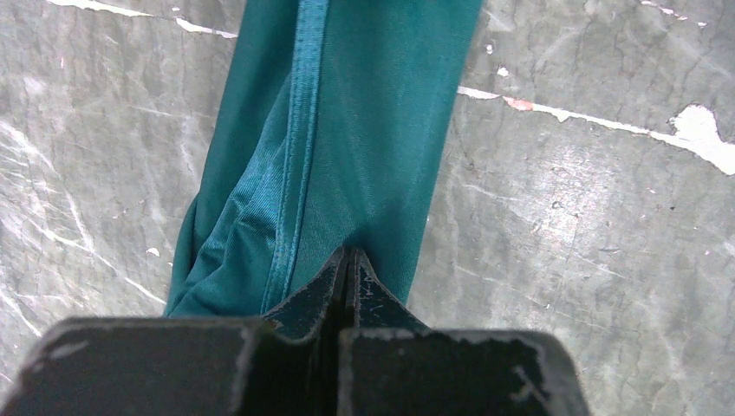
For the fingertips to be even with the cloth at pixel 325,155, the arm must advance 0.023 metres.
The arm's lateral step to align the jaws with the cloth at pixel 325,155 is 0.009 metres to the left.
